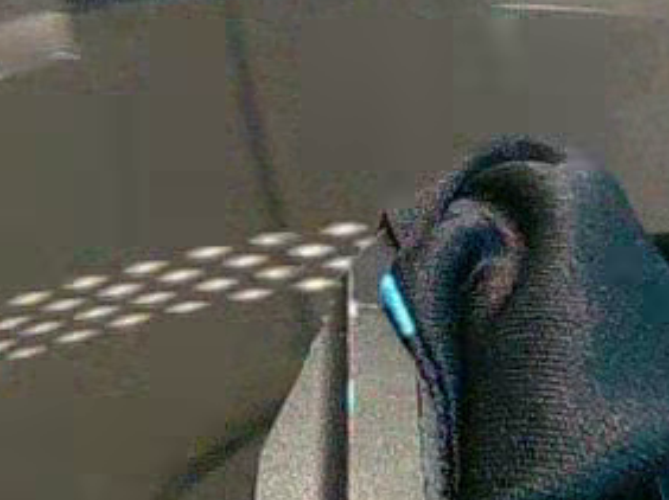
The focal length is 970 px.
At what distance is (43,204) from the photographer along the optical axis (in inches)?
12.24

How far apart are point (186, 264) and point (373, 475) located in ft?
0.841

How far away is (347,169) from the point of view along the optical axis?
32.8 cm

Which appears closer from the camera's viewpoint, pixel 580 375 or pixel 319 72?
pixel 580 375

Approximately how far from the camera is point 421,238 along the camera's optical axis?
0.302ft

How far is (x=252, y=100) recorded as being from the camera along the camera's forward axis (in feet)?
1.037

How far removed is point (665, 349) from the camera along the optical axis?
0.263 feet

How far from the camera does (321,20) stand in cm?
31.5

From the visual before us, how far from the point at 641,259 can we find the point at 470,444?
0.024 m

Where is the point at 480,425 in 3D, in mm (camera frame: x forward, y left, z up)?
(78, -11, -13)

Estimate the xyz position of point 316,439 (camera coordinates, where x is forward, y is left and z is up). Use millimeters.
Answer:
(80, 1, -15)

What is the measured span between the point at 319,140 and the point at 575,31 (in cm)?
9.9

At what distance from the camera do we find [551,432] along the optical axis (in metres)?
0.073

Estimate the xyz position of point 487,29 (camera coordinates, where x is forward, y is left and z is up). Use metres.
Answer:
(0.328, -0.053, 0.076)

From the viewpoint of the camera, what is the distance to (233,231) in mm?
325

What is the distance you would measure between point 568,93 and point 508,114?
23 mm

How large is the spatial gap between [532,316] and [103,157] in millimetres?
250

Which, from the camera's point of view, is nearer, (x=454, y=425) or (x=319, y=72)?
(x=454, y=425)

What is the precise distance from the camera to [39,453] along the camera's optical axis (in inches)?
12.89
